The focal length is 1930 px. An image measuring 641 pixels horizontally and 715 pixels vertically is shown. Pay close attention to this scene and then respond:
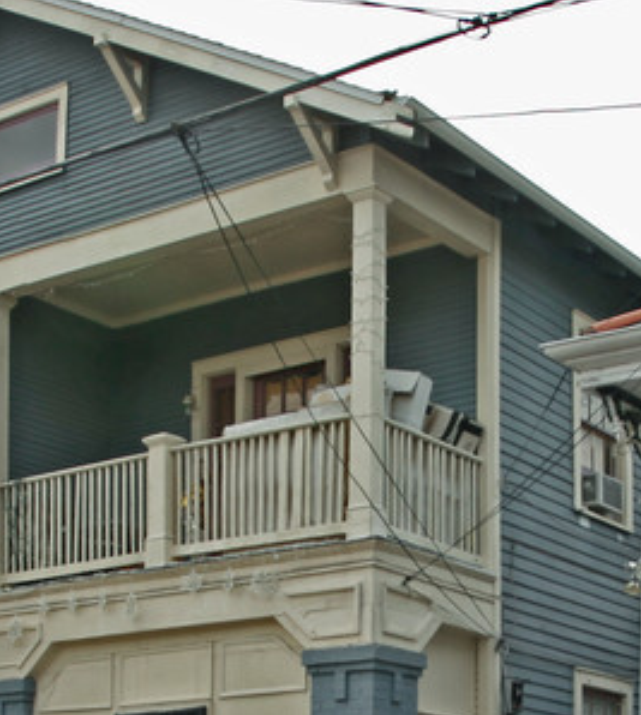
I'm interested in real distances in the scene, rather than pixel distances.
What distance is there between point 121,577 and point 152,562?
349mm

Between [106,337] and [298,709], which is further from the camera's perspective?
[106,337]

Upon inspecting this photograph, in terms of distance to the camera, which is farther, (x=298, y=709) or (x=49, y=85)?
(x=49, y=85)

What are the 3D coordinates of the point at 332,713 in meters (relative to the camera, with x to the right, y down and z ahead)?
(0.10, 2.75, 14.79)

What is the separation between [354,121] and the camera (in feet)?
49.2

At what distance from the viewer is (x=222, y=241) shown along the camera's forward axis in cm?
1679

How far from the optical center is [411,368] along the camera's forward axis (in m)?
17.0

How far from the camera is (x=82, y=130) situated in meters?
17.6

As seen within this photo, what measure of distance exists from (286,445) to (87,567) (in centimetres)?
227

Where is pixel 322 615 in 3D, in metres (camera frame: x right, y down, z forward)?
(0.02, 2.01, 15.00)

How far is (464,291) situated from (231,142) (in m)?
2.38

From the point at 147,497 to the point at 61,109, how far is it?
3.91 meters

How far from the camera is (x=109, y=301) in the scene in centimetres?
1862

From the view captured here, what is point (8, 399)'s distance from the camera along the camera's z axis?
705 inches

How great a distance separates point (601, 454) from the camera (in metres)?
18.4

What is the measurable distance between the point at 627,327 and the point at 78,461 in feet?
26.5

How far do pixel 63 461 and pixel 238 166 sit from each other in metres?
3.84

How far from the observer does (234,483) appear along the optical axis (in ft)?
52.1

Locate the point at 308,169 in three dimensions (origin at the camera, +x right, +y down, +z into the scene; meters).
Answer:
(-0.10, -1.51, 15.73)

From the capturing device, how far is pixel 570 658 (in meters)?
17.3
